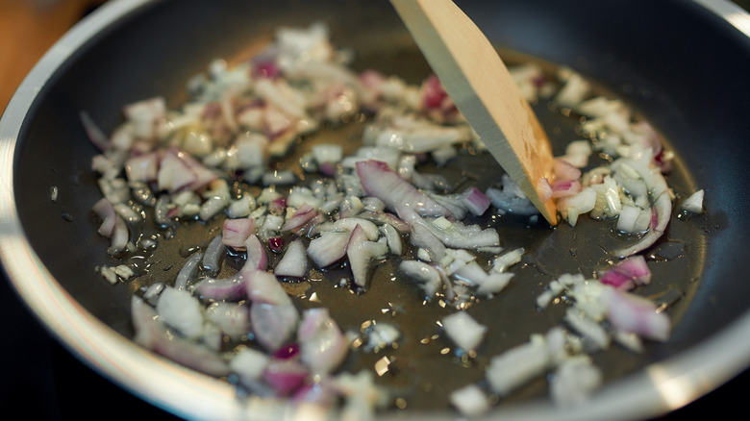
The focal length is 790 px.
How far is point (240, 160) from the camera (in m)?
0.283
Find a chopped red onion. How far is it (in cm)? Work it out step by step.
Pixel: (452, 232)
Opposite edges: (396, 212), (499, 244)
Size in the image = sqrt((499 - 396)^2 + (244 - 212)^2) = 108 px
True size ≈ 3.4 cm
Depth = focal length * true size / size in the image = 790 * 3.4 / 108 = 24.9 cm
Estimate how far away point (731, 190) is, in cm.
25.7
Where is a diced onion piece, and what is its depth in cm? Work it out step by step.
Pixel: (172, 343)
Opposite edges: (131, 313), (225, 375)
Size in the image = sqrt((225 - 131)^2 + (375 - 313)^2) = 113 px
True size ≈ 3.1 cm
Depth = focal length * true size / size in the image = 790 * 3.1 / 113 = 21.7 cm
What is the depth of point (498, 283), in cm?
23.4
